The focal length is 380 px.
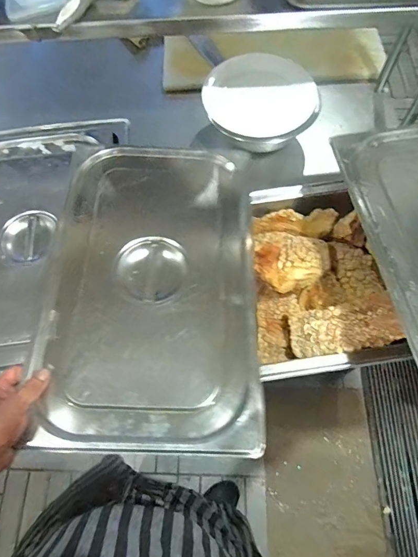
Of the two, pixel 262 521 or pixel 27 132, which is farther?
pixel 262 521

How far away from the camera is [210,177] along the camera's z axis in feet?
2.288

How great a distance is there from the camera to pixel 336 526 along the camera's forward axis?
123.0 cm

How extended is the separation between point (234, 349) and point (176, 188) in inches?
12.55

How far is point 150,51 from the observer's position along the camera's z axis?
1115 millimetres

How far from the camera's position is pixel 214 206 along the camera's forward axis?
0.680 metres

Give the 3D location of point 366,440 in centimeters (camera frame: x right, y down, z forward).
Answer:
(55.1, 56.7, 132.5)

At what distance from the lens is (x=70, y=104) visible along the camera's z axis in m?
1.192

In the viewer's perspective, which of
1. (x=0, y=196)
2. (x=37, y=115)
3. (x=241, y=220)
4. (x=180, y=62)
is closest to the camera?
(x=241, y=220)

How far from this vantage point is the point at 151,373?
522mm

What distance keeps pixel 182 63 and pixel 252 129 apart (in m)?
0.371

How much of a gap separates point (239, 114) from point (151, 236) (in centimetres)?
42.7

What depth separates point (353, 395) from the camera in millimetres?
1395

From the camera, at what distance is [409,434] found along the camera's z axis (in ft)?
4.493

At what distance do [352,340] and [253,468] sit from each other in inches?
37.02

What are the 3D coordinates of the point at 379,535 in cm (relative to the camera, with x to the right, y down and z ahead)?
(52.7, 79.5, 117.4)

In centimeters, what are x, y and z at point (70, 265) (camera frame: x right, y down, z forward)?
(-22.2, -2.1, 60.0)

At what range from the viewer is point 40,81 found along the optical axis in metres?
1.159

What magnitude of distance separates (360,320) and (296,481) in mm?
975

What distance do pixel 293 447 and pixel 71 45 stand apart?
1530 mm

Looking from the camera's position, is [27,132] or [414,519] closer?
[27,132]

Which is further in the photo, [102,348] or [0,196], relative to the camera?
[0,196]

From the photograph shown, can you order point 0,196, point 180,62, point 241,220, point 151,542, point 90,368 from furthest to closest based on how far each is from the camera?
point 180,62 → point 0,196 → point 241,220 → point 90,368 → point 151,542
